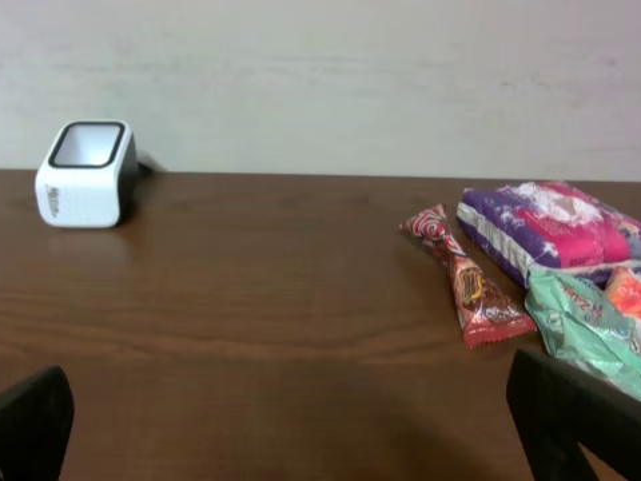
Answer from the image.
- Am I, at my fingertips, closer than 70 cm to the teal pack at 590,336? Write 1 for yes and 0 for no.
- 1
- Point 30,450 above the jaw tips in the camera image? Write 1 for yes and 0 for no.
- 0.
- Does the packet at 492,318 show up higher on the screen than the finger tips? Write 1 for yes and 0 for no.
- 1.
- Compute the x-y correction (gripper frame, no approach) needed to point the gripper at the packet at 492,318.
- To line the gripper up with the packet at 492,318 in its own frame, it should move 16.4 cm to the right and 12.4 cm down.
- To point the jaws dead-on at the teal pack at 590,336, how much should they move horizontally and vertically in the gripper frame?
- It's 21.3 cm to the right and 11.2 cm down in the gripper's frame.
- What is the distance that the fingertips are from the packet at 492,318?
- 29.2 cm in a straight line.
